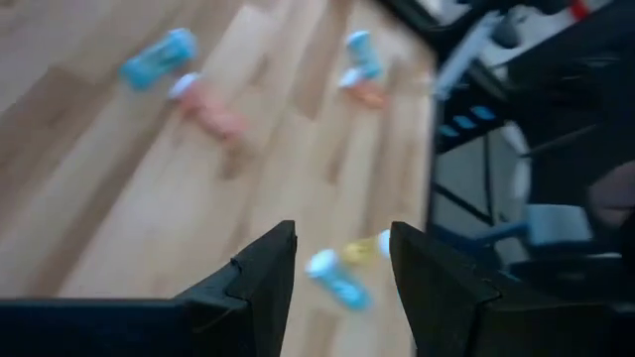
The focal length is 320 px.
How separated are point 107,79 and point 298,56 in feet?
0.684

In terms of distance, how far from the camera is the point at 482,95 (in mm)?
638

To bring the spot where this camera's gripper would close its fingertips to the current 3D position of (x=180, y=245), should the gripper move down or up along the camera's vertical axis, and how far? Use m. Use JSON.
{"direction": "down", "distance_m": 0.032}

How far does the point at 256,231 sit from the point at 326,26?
30.6cm

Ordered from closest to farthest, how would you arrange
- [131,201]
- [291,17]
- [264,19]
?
1. [131,201]
2. [264,19]
3. [291,17]

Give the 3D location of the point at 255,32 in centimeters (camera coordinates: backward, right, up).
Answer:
(-36.6, -7.3, 17.0)

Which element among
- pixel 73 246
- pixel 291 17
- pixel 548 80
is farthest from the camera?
pixel 548 80

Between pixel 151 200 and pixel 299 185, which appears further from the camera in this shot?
pixel 299 185

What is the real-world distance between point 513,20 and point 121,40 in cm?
56.9

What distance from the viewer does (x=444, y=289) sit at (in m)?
0.072

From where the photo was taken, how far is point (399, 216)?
15.64 inches

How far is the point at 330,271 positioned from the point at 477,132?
57.8cm

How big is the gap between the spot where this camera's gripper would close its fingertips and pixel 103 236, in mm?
203

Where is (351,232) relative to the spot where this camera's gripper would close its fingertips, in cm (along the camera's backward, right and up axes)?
(-23.9, 2.5, -3.7)

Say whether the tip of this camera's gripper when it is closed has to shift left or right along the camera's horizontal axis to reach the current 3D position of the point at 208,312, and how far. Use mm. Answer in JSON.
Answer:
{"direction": "left", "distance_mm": 23}

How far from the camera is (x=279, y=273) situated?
7.5 centimetres

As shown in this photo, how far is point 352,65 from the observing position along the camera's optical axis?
44.3 centimetres

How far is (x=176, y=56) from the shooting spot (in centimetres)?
28.5

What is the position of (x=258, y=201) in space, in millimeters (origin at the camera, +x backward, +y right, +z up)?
(-301, -57, -19)

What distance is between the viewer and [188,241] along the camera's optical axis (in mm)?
257

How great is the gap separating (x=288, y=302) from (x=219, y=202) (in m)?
0.207

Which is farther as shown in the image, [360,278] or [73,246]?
[360,278]

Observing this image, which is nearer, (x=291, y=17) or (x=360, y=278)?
(x=360, y=278)

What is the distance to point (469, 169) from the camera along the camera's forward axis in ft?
7.039

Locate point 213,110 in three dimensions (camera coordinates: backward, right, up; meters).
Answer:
(-0.301, -0.099, 0.066)

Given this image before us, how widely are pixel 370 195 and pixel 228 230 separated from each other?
0.176 meters

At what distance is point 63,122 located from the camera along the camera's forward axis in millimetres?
235
